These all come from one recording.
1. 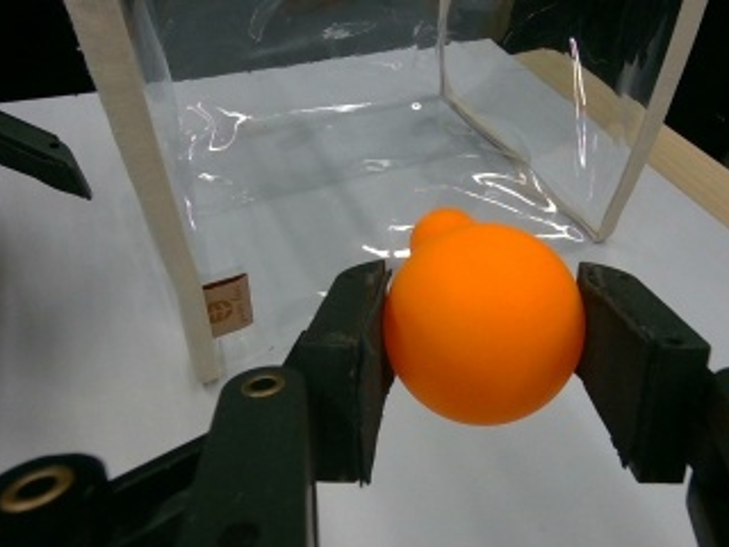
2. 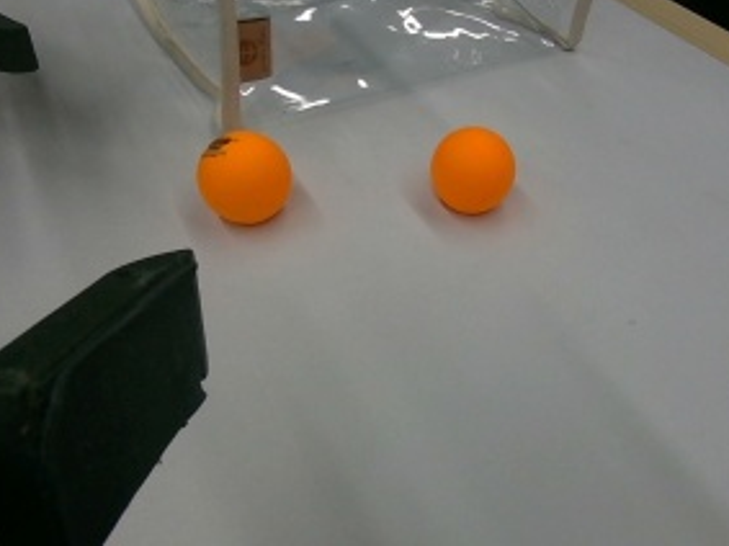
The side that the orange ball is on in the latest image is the left.
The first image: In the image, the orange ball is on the right.
